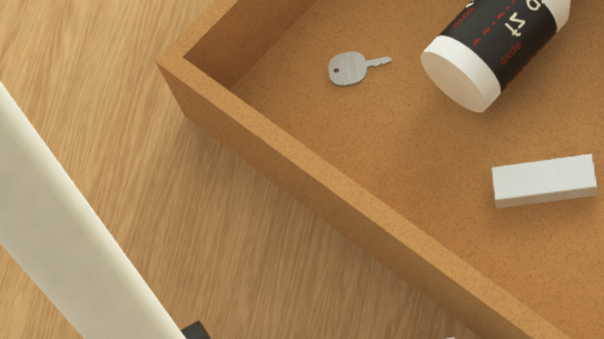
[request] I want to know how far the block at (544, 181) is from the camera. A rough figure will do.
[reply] approx. 1.04 metres
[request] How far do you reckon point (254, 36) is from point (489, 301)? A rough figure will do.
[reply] approx. 0.29 metres
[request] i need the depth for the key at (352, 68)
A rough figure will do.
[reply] approx. 1.12 metres
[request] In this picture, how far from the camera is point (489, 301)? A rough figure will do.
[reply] approx. 0.94 metres
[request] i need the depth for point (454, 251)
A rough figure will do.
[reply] approx. 1.04 metres
